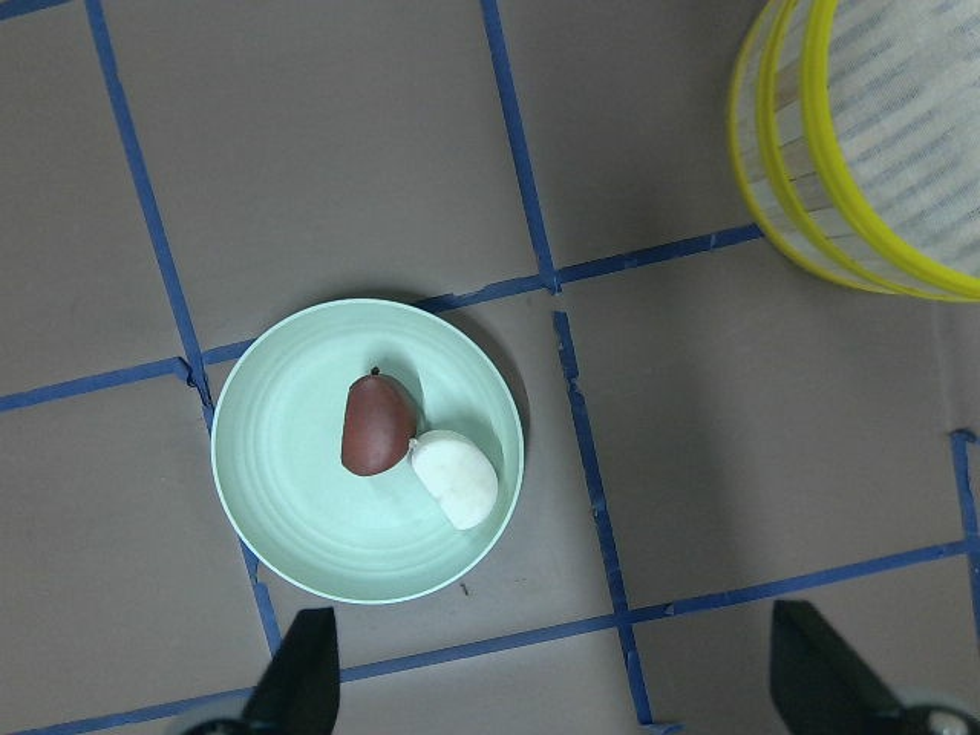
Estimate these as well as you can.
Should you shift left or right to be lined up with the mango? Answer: left
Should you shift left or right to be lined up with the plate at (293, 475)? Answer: left
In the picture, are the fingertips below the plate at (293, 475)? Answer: yes
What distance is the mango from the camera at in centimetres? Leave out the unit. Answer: 43.2
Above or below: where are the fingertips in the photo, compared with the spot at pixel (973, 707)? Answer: above
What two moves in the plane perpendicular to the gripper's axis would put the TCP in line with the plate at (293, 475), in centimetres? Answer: 14.9 left, then 4.8 down
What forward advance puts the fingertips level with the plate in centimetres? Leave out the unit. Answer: 31.6
